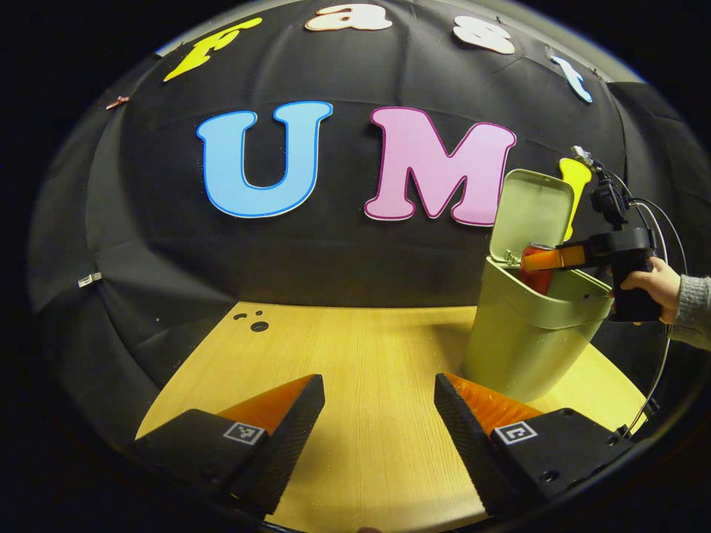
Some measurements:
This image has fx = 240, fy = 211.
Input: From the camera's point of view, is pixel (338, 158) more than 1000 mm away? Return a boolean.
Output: false
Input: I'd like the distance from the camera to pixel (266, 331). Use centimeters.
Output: 58.6 cm
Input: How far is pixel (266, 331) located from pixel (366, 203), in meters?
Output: 0.449 m
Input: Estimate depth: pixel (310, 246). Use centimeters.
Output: 57.1 cm
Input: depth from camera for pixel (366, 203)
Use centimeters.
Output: 50.6 cm
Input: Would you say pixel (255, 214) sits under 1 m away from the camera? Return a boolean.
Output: true
